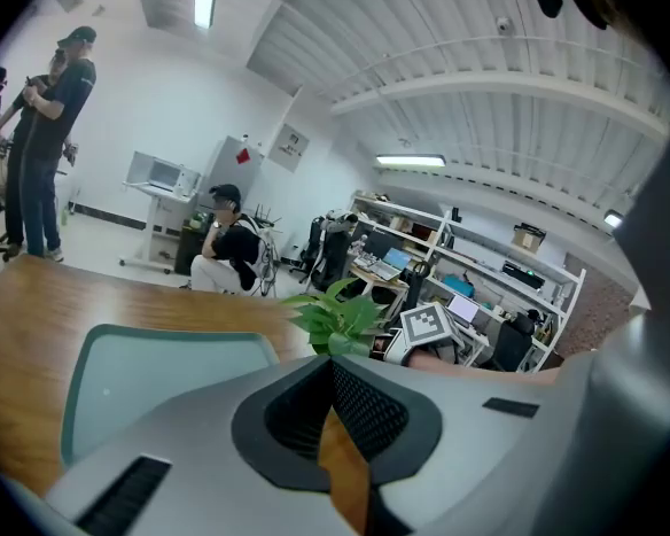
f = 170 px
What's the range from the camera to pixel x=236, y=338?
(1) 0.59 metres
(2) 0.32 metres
(2)
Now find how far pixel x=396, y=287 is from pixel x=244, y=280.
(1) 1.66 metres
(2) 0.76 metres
(1)
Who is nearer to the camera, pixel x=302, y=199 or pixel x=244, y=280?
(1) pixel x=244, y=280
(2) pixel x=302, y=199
(1)
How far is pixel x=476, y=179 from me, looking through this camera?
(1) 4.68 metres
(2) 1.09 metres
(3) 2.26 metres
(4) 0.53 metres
(3)
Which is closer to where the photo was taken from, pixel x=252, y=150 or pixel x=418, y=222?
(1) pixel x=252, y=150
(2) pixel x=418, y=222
(1)
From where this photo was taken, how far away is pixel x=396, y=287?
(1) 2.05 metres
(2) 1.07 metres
(1)
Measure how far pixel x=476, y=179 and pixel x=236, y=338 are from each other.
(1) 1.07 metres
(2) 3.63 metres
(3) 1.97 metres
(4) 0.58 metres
(2)
